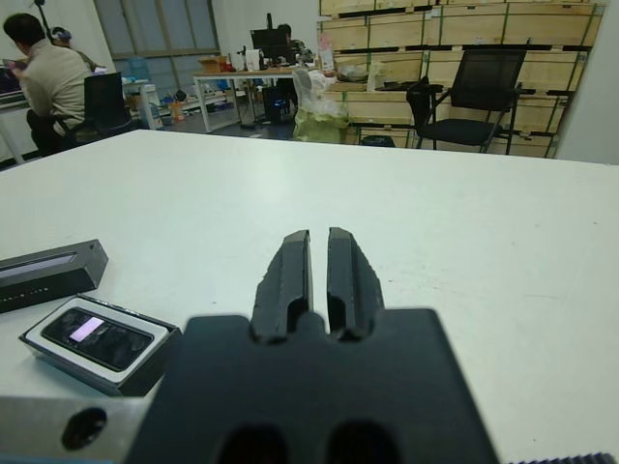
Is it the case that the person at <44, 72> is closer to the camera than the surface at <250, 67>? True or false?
true
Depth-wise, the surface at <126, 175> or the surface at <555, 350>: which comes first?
surface at <555, 350>
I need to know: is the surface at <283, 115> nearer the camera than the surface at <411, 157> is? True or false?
false
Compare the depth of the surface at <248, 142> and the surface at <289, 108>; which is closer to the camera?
surface at <248, 142>
